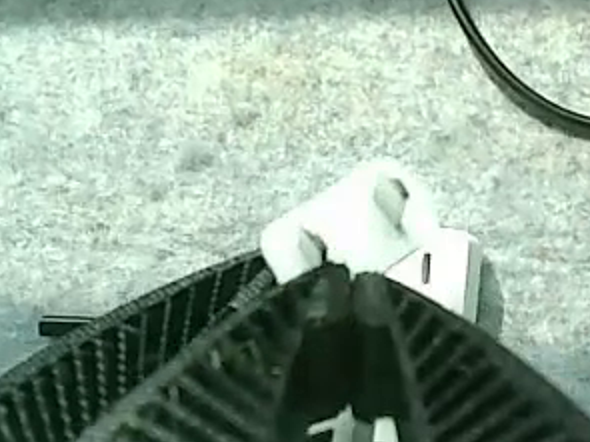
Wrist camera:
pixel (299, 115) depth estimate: 24.1 cm
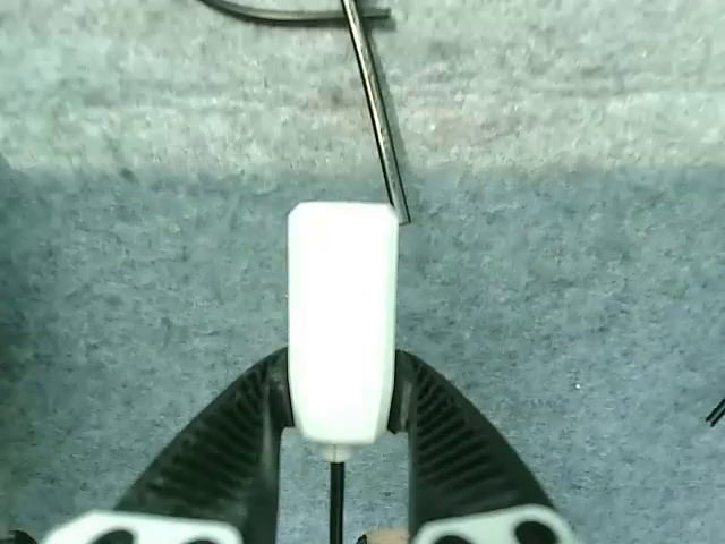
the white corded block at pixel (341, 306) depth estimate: 11.0 cm
